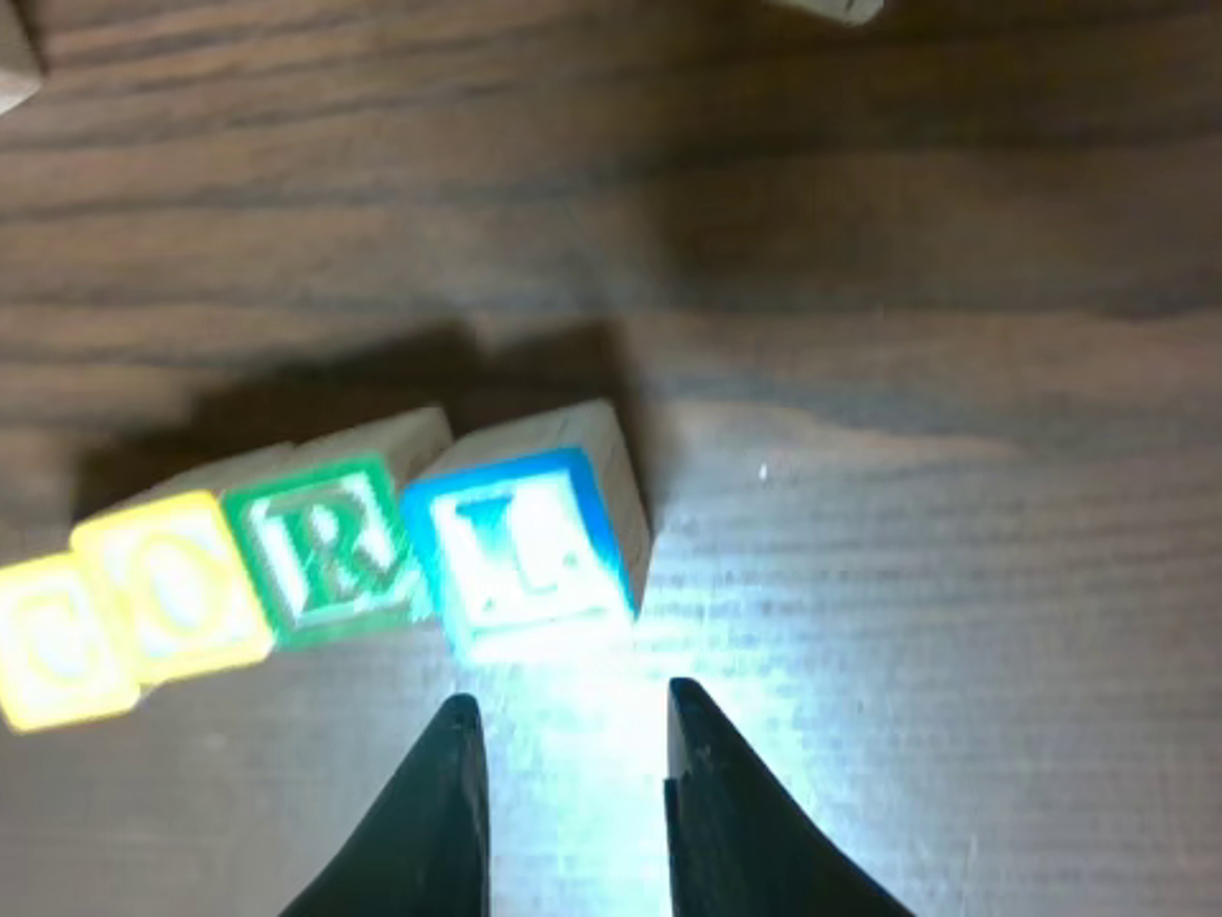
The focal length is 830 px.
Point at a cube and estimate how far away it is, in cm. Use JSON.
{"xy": [525, 520], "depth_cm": 12.2}
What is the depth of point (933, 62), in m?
0.122
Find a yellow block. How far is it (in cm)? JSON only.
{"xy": [159, 548], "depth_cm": 13.6}
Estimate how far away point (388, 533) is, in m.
0.126
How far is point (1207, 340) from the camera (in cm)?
12.4
